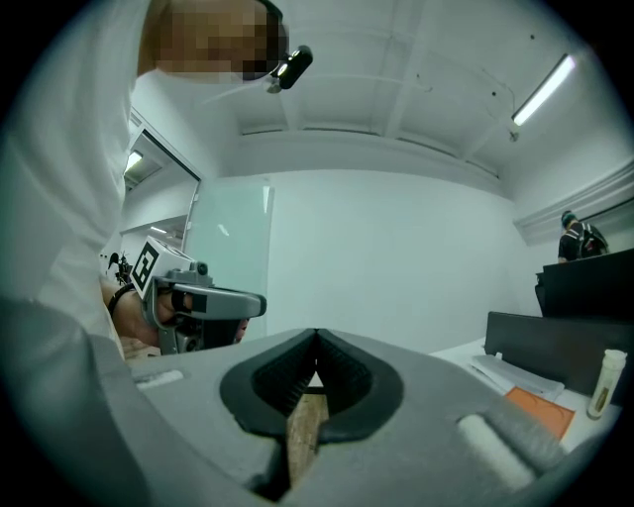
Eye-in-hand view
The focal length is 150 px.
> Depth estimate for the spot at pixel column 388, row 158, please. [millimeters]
1923 millimeters
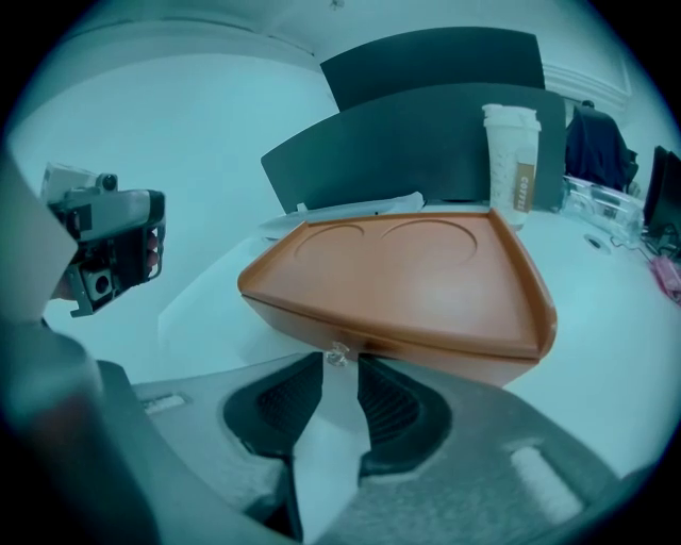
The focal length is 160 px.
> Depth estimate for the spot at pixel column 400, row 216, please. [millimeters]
171 millimeters
